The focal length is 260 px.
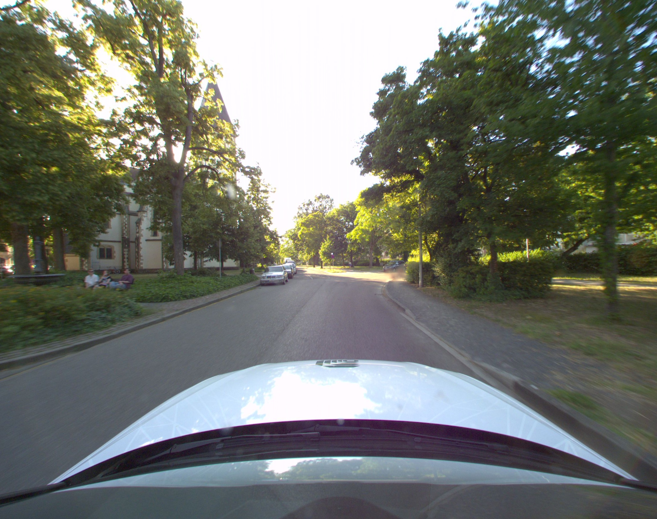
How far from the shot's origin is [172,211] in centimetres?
1475

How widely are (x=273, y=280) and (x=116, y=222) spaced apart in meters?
36.5

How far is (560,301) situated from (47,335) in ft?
42.3

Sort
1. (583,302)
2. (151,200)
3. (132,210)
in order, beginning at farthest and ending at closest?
(132,210) → (151,200) → (583,302)

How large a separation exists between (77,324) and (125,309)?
162 cm

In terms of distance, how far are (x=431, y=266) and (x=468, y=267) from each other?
3394mm

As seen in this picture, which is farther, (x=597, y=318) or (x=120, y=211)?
(x=120, y=211)

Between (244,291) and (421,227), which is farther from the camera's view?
(244,291)

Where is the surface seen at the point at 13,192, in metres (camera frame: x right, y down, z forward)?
(-11.63, -2.44, 9.93)

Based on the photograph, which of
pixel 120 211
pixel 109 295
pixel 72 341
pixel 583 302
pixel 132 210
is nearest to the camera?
pixel 72 341

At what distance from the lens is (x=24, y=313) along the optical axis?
17.0ft

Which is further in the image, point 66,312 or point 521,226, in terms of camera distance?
point 521,226

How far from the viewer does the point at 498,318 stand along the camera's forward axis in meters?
6.03

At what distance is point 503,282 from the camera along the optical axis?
912cm

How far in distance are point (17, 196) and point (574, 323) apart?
1756 cm

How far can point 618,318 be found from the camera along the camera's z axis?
5.26 metres

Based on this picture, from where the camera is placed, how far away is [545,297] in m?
8.66

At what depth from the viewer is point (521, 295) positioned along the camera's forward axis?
8.34 m

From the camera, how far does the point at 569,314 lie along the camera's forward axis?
616 centimetres

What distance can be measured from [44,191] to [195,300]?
22.8 ft

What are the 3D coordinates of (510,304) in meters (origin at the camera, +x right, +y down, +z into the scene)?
(5.38, 1.30, 7.61)

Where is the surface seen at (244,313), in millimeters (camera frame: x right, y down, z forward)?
(-2653, 1676, 8280)

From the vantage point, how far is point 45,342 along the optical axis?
202 inches
